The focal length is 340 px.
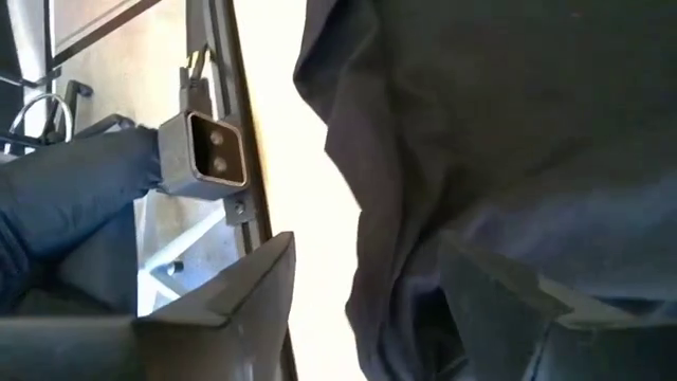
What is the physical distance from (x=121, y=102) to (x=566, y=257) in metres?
1.81

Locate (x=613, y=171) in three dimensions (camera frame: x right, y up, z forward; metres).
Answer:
(0.123, 0.008, 0.151)

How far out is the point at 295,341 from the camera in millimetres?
220

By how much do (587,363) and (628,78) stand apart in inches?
6.59

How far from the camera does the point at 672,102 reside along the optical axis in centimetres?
15.3

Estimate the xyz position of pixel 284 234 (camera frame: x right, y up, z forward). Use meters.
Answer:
(-0.015, -0.013, 0.098)

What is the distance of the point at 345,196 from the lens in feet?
0.71

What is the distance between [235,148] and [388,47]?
0.382 ft

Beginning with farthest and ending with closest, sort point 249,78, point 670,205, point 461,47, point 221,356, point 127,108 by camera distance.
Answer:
point 127,108 → point 249,78 → point 461,47 → point 670,205 → point 221,356

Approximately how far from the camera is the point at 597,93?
0.542 feet

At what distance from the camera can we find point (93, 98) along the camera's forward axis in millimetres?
1632

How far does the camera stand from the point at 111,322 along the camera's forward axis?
1.36 inches

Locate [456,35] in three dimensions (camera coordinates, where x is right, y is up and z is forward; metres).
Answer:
(0.068, 0.087, 0.194)

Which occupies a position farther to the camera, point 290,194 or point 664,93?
point 290,194

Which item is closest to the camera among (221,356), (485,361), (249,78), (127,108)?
(221,356)

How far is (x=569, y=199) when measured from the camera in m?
0.16

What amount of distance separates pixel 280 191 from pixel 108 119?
156.7 centimetres

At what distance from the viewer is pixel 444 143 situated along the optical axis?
18.9cm

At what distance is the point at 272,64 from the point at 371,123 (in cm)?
10.3

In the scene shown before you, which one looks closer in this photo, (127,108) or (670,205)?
(670,205)

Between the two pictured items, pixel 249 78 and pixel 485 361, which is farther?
pixel 249 78

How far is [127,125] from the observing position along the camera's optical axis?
4.860 ft

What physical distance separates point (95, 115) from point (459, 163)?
1897 mm
